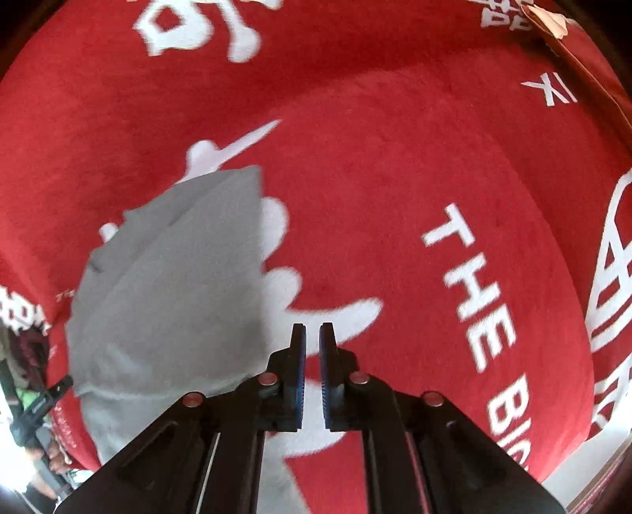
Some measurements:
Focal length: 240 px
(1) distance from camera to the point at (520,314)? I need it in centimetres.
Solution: 12.5 centimetres
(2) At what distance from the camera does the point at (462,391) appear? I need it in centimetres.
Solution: 12.8 centimetres
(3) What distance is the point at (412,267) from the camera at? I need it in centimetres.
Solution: 15.5 centimetres
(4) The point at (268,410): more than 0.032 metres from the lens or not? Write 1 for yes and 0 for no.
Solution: 1
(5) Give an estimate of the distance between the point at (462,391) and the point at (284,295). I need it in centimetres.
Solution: 14.4 centimetres
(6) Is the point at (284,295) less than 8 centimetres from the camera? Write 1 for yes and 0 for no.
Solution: 0
